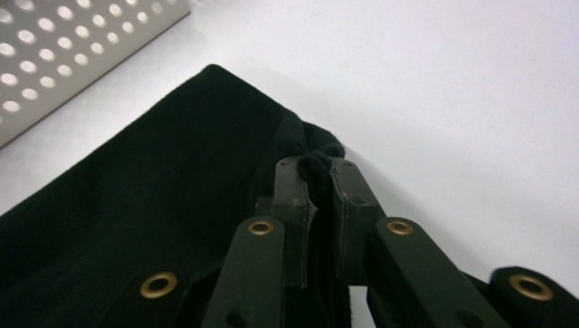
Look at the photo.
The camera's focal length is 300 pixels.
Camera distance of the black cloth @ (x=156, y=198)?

Maybe 17.1 cm.

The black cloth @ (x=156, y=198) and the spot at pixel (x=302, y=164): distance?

That's roughly 10.8 cm.

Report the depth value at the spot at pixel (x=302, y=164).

The depth is 10.3 cm.

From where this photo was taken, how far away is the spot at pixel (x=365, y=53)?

21.1 cm.

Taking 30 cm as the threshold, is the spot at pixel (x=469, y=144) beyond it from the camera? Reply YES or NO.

NO

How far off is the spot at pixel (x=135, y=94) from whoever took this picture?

That's 23.5 cm.

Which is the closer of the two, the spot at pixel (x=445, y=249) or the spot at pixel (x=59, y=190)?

It looks like the spot at pixel (x=445, y=249) is nearer.

